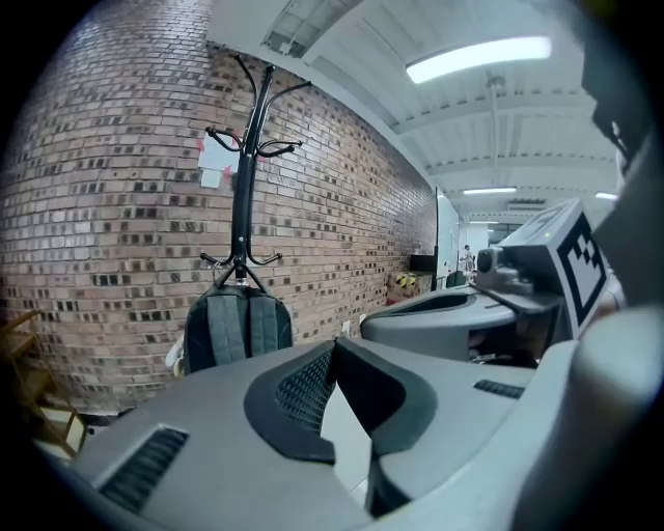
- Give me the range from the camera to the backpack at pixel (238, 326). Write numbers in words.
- Twenty-nine centimetres.
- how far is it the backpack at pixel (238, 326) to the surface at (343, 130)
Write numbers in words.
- One hundred fifty-three centimetres.
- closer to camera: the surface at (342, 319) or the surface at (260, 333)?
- The surface at (260, 333).
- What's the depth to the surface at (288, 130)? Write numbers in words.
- Seventy-nine centimetres.
